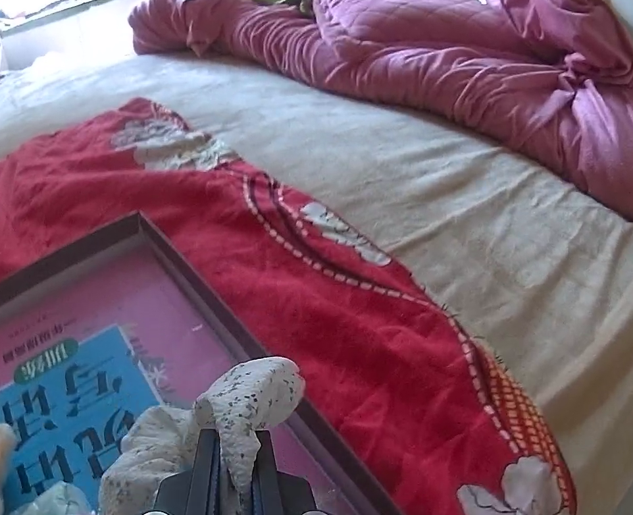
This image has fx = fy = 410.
[request] Judging from the image, how far is the surface at 190,56 from the surface at 187,444?
[reply] approx. 36.5 inches
[request] So how far away from us is the surface at 207,199 in this picture?
[reply] approx. 13.1 inches
[request] Camera distance of the surface at 187,444?
[reply] approx. 4.8 inches
[request] Estimate the camera's range to the surface at 190,56.
[reply] approx. 33.1 inches
